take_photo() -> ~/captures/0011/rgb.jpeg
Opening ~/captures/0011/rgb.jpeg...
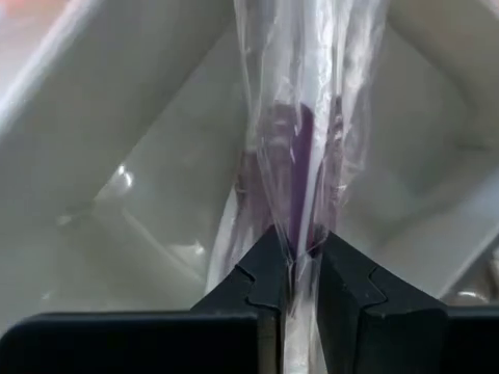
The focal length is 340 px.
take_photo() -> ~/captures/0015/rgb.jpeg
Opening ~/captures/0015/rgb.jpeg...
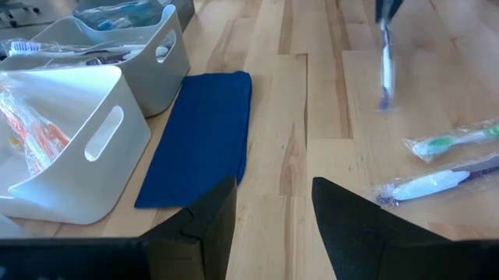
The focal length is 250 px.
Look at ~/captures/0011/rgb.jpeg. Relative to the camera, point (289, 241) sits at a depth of nine centimetres.
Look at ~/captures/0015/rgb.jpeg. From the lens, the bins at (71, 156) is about eighteen centimetres away.
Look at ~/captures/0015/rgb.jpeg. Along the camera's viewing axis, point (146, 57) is twenty-six centimetres out.
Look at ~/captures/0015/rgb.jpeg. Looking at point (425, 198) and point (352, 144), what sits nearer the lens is point (425, 198).
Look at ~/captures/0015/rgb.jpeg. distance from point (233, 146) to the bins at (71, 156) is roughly fourteen centimetres
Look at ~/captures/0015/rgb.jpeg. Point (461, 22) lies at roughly thirty-three centimetres from the camera.
